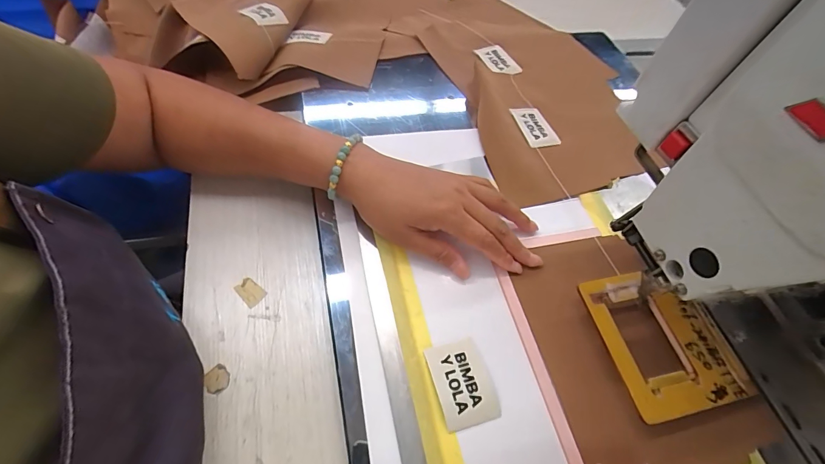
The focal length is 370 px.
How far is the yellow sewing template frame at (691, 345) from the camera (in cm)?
28.4
